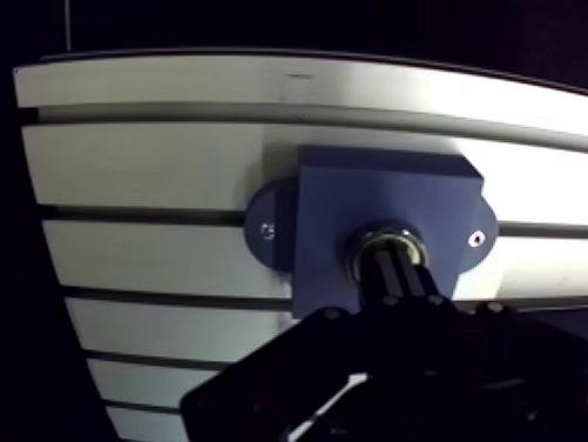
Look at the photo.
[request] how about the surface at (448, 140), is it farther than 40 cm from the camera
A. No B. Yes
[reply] A.
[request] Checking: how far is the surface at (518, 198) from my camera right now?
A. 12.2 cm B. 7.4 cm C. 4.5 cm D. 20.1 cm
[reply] D.
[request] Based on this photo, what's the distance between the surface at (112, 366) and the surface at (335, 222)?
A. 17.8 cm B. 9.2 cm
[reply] A.
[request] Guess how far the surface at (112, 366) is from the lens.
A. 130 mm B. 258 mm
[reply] B.
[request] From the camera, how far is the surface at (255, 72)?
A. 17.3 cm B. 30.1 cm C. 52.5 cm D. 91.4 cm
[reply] A.
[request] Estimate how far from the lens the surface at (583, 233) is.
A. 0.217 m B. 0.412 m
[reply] A.
